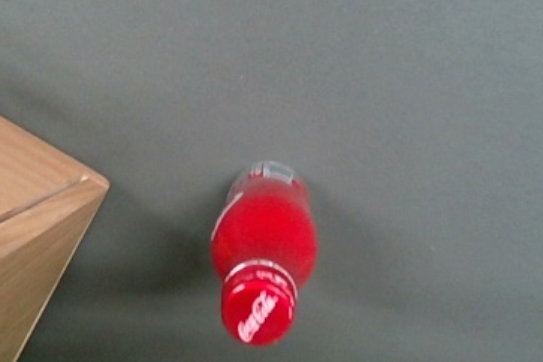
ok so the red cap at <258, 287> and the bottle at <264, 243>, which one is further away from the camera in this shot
bottle

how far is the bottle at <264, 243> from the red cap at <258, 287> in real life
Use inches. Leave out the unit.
1.7

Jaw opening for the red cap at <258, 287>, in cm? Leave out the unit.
2.6

